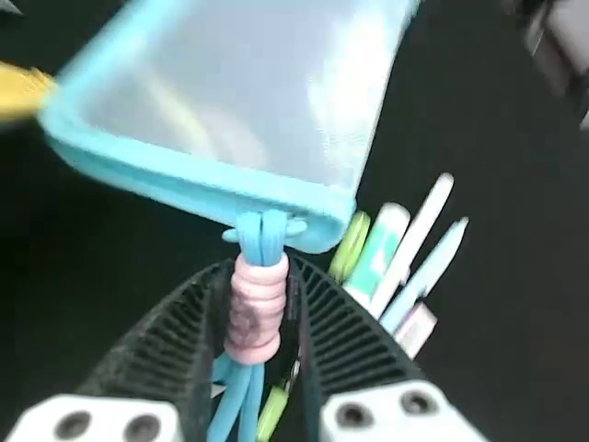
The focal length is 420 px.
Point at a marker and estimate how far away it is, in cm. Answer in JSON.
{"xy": [434, 266], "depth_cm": 28.1}
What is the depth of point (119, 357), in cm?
8.5
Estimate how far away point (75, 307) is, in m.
0.21
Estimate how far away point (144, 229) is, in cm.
22.4
